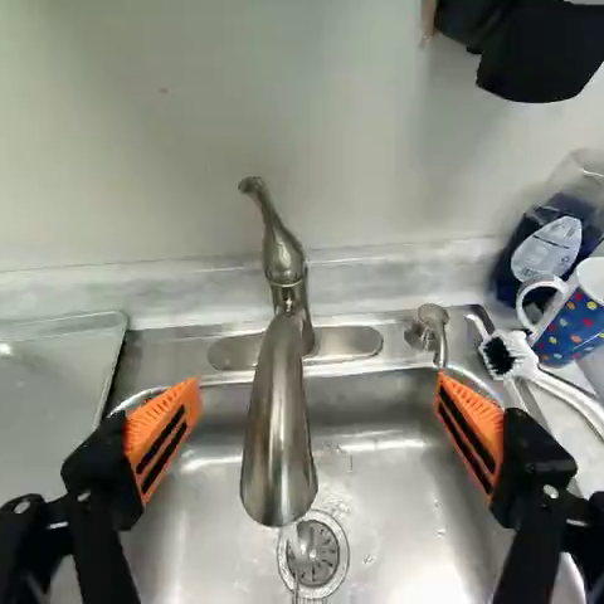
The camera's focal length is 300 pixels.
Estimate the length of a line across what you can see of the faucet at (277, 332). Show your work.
Physical span ≈ 25.1 cm
Edges: (277, 214), (278, 525)
Span in the image = sqrt((278 - 277)^2 + (525 - 214)^2) = 311 px
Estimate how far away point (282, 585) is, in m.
0.45
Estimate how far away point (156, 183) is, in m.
0.34
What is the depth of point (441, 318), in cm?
41.6
